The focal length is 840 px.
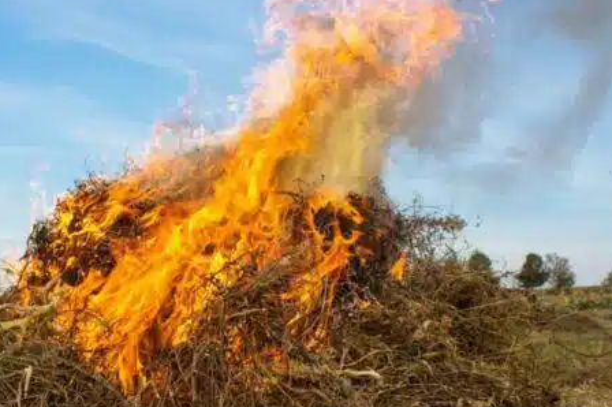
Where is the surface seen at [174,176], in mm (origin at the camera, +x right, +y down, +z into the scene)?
(-1167, -236, 7372)

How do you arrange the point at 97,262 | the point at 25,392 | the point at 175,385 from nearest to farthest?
the point at 25,392 → the point at 175,385 → the point at 97,262

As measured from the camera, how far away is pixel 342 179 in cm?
715

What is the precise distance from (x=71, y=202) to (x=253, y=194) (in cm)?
182

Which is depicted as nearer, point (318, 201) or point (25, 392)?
point (25, 392)

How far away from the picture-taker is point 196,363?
5337 millimetres

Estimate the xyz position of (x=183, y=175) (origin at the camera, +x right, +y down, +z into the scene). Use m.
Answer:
(-1.07, -0.25, 7.33)

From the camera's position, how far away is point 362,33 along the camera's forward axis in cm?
740

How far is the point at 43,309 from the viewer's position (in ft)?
17.2

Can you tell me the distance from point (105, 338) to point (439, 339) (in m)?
2.40

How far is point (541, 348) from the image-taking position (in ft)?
24.6

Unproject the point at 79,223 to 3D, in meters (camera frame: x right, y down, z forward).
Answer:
(-1.95, 0.17, 7.12)

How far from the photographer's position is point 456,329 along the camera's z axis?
6.94 metres

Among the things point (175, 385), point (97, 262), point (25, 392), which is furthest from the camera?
point (97, 262)

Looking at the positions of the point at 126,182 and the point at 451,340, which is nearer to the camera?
the point at 451,340

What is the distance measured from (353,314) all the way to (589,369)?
6.86m

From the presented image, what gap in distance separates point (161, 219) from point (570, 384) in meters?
6.57

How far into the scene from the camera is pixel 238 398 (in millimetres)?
5358

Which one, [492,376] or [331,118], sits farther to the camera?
[331,118]

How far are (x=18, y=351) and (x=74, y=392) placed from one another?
1.47 ft

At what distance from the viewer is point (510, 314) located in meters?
7.23

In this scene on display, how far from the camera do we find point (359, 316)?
638 cm

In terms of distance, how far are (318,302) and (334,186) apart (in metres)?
1.23
